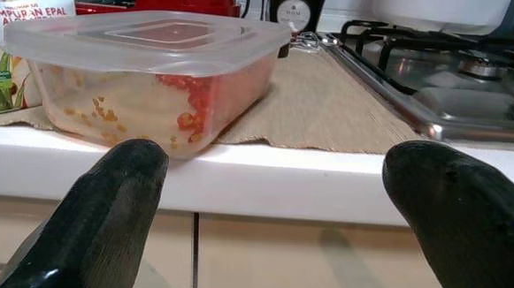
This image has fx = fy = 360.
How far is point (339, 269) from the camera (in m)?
0.24
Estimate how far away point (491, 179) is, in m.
0.07
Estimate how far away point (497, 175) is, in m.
0.07
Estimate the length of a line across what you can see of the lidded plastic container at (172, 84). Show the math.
Real size ≈ 16.1 cm
Edges: (30, 69), (263, 94)
Apparent size = √((263 − 30)² + (94 − 69)²) = 234 px
